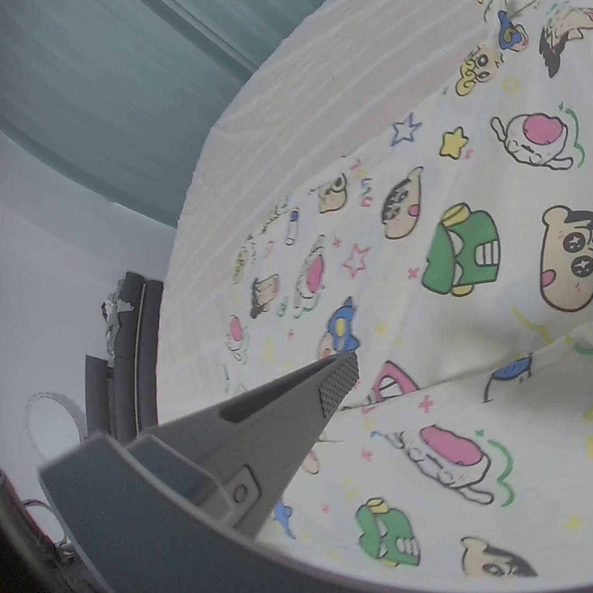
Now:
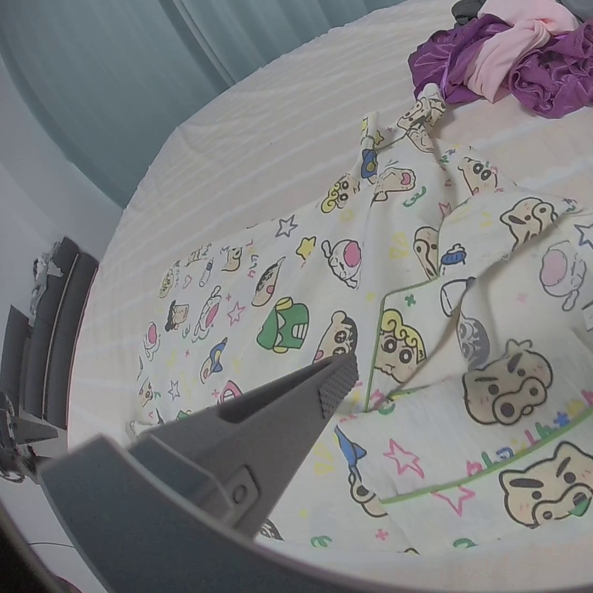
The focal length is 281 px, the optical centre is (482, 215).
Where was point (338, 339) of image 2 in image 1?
[571, 246]
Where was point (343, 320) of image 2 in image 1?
[568, 217]
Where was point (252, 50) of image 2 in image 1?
[269, 30]
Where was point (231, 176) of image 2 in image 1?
[293, 127]
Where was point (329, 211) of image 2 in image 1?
[469, 92]
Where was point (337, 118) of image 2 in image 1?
[416, 22]
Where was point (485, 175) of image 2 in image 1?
out of view
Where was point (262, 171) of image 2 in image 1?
[335, 102]
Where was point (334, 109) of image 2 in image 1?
[405, 18]
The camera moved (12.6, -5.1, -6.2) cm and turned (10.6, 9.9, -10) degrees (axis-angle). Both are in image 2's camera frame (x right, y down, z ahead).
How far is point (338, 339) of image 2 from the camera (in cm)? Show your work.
Match in image 1: (571, 246)
Lens distortion: too large to triangulate
Estimated depth ≈ 19.1 cm
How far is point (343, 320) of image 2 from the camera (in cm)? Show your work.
Match in image 1: (568, 217)
Lens distortion: too large to triangulate
Estimated depth ≈ 20.0 cm
